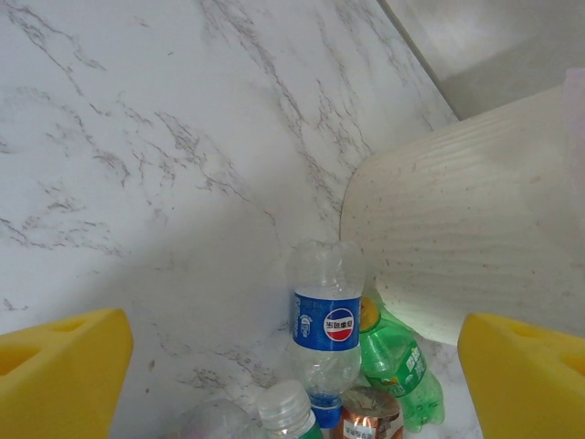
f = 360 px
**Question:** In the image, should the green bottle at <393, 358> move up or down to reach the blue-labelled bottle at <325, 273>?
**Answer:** up

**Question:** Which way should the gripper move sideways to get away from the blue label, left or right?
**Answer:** left

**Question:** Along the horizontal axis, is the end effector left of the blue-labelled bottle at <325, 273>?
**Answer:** Yes.

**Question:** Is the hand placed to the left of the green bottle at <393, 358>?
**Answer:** Yes.

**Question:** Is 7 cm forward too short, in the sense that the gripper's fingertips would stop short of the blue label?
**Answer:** Yes.

